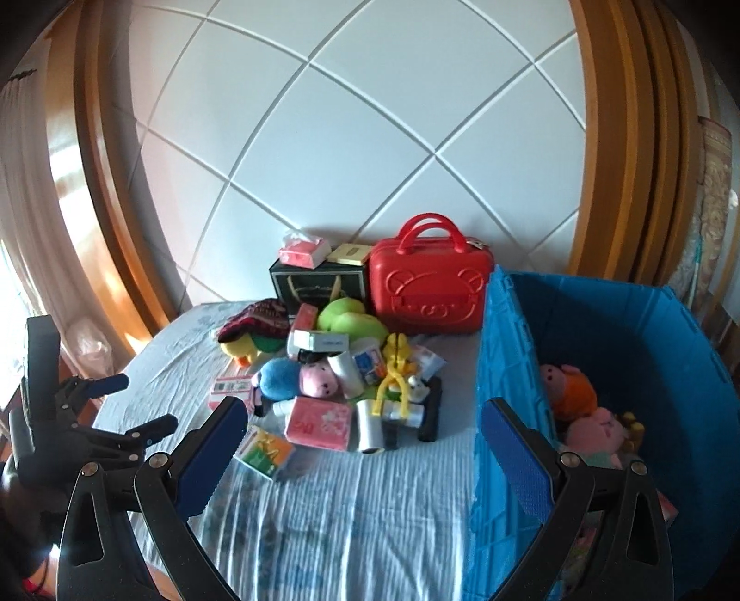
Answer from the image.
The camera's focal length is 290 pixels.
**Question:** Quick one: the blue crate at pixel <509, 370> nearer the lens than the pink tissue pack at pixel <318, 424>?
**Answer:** Yes.

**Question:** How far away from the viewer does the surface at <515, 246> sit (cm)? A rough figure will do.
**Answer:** 77

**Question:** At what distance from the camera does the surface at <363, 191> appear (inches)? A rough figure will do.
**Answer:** 29

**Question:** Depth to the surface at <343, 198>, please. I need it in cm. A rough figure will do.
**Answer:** 75

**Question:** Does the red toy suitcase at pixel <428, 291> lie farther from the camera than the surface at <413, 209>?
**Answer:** No.

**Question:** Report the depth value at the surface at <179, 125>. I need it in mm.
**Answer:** 608

